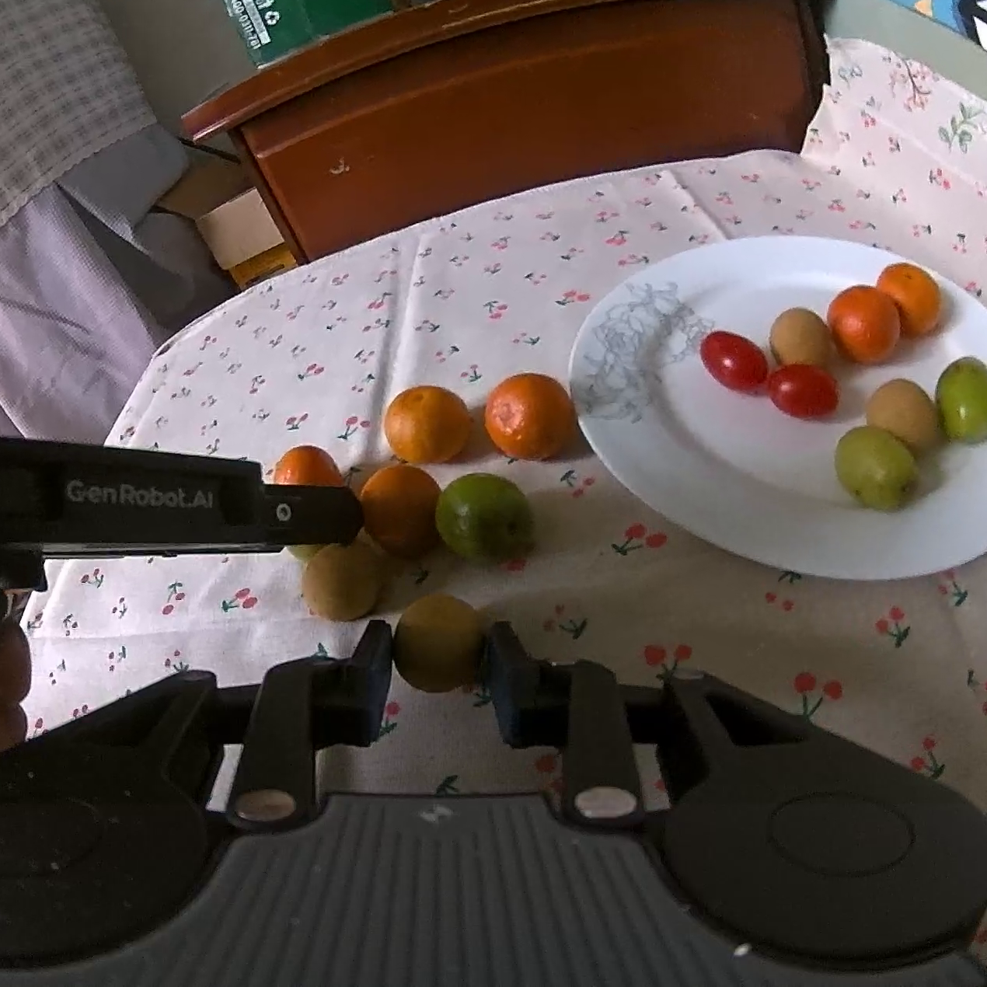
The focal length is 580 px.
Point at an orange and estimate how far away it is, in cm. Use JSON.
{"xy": [530, 416], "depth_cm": 20.5}
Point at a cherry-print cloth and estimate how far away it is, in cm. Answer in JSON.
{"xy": [129, 623], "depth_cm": 24.1}
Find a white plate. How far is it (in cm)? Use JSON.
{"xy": [716, 458], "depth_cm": 18.2}
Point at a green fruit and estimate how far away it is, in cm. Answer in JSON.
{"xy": [876, 465], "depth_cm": 13.5}
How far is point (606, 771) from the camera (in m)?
0.063
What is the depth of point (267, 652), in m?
0.204
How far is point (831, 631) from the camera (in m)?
0.131
